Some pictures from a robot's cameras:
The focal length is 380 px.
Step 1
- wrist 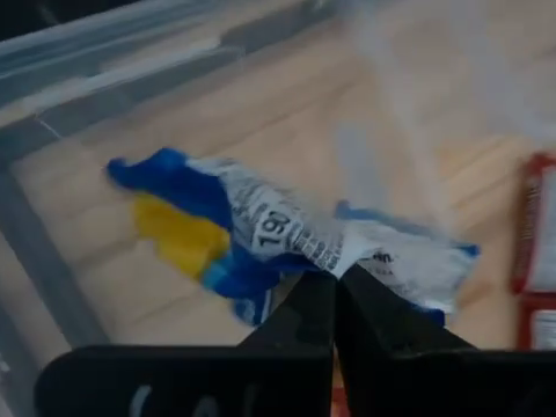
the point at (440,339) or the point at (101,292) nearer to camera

point at (440,339)

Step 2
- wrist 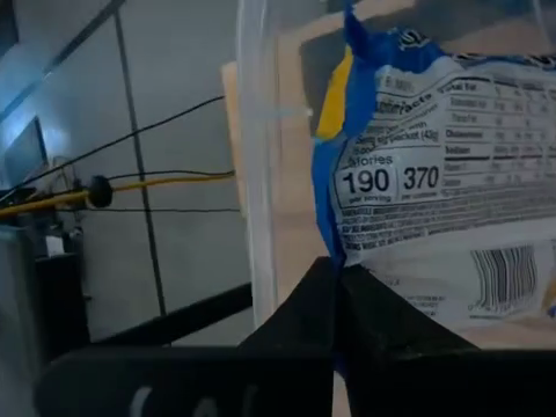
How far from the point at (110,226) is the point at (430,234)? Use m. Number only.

2.50

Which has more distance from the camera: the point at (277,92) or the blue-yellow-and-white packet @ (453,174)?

point at (277,92)

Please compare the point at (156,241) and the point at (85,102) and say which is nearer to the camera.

point at (156,241)

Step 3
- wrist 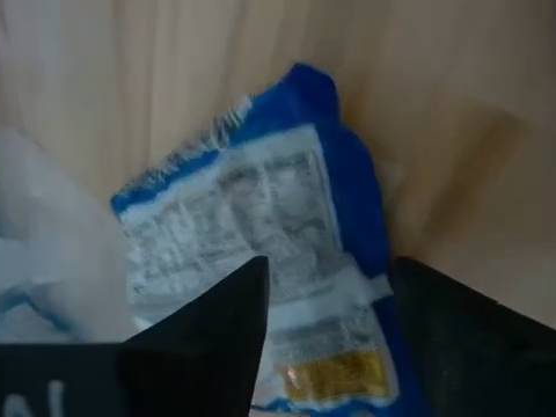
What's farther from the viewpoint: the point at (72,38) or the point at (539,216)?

point at (72,38)

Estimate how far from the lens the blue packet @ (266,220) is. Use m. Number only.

0.11

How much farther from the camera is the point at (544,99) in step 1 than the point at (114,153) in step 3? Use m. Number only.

0.18

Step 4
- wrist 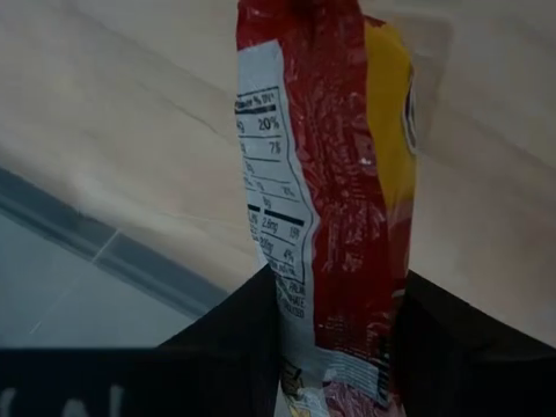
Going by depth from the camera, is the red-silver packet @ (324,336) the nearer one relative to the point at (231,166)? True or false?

True

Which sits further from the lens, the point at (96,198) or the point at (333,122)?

point at (96,198)

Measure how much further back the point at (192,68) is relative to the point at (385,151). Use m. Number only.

0.13

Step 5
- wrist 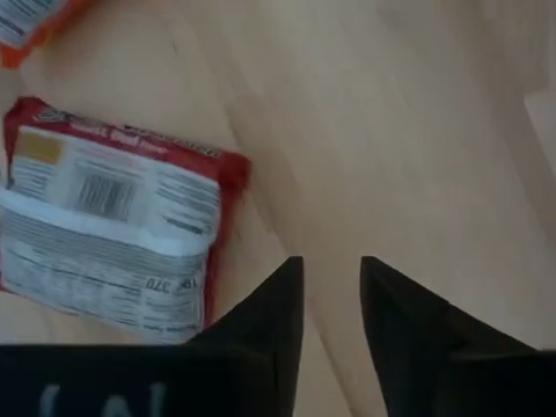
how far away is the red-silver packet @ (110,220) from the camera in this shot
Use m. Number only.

0.20

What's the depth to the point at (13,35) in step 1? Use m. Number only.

0.30

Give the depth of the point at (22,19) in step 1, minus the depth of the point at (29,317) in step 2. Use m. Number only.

-0.07

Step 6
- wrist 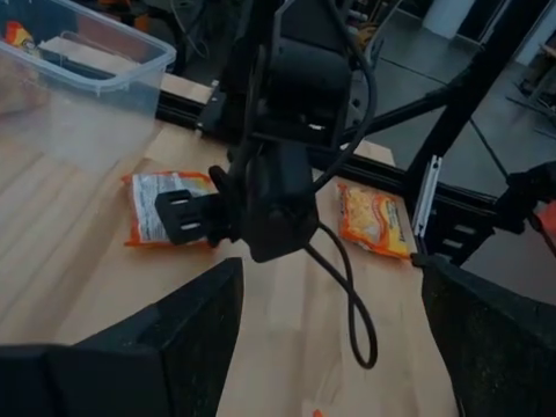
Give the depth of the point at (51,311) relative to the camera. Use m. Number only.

0.39

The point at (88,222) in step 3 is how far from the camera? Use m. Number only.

0.23

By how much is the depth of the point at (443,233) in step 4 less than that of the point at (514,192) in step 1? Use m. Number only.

0.17

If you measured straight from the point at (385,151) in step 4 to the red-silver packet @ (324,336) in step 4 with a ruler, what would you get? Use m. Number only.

0.04

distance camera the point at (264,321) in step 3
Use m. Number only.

0.10

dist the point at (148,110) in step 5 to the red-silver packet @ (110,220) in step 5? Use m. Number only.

0.07

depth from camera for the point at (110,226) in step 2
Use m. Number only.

2.37

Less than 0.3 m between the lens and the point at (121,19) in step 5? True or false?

True

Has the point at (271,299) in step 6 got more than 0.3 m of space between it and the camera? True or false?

True

